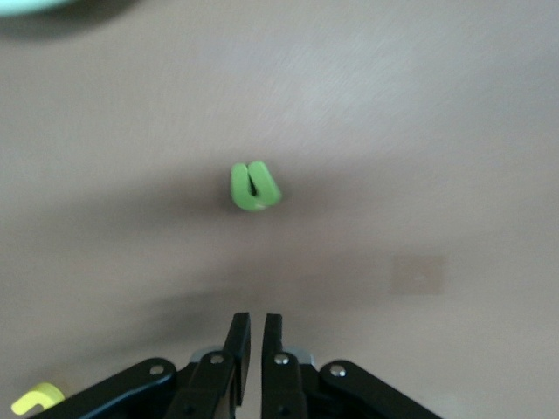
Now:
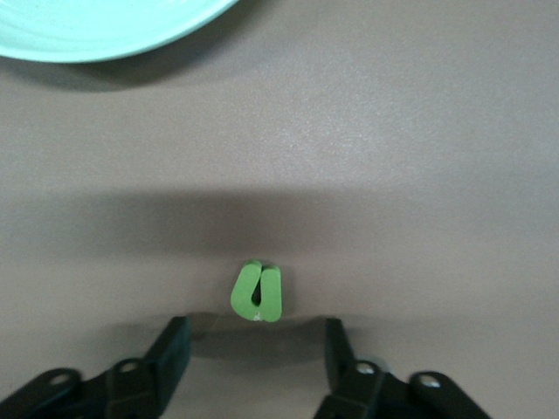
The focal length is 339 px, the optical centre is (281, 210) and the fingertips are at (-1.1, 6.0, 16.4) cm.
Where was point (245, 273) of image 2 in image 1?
[235, 173]
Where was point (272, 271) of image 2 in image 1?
[256, 164]
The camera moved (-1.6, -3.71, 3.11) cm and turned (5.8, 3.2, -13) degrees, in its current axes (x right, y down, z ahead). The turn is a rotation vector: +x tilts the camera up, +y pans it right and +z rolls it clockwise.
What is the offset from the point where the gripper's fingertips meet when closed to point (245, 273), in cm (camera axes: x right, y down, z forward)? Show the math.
Match in image 1: (235, 173)
Lens distortion: small
Corrected for the turn = (235, 173) rotated by (-5.8, -3.2, 13) degrees = (222, 195)
Disparity in y = 195 − 273 = -78 px
Pixels from centre = 195 − 210 = -15 px
Depth = (focal length × move down − pixels from centre × move ahead) / disparity = (339 × (-3.71) − (-15) × 3.11) / (-78) = (-1257.69 − (-46.65)) / (-78) = -1211.04 / (-78) = 15.5 cm
Right of the camera = (x − centre x) × depth / focal length = (245 − 281) × 15.5 / 339 = -1.6 cm
Down from the camera = (y − centre y) × depth / focal length = (273 − 210) × 15.5 / 339 = 2.9 cm
Offset = (right, down, depth) − fingertips = (-1.6, 2.9, 15.5) − (-1.1, 6.0, 16.4) = (-0.5, -3.1, -0.9) cm
Between the fingers? no
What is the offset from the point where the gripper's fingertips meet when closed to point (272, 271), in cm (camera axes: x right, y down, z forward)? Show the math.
Match in image 1: (256, 164)
Lens distortion: small
Corrected for the turn = (256, 164) rotated by (-5.8, -3.2, 13) degrees = (244, 192)
Disparity in y = 192 − 271 = -79 px
Pixels from centre = 192 − 210 = -18 px
Depth = (focal length × move down − pixels from centre × move ahead) / disparity = (339 × (-3.71) − (-18) × 3.11) / (-79) = (-1257.69 − (-55.98)) / (-79) = -1201.71 / (-79) = 15.2 cm
Right of the camera = (x − centre x) × depth / focal length = (272 − 281) × 15.2 / 339 = -0.4 cm
Down from the camera = (y − centre y) × depth / focal length = (271 − 210) × 15.2 / 339 = 2.7 cm
Offset = (right, down, depth) − fingertips = (-0.4, 2.7, 15.2) − (-1.1, 6.0, 16.4) = (0.7, -3.3, -1.2) cm
Between the fingers? no
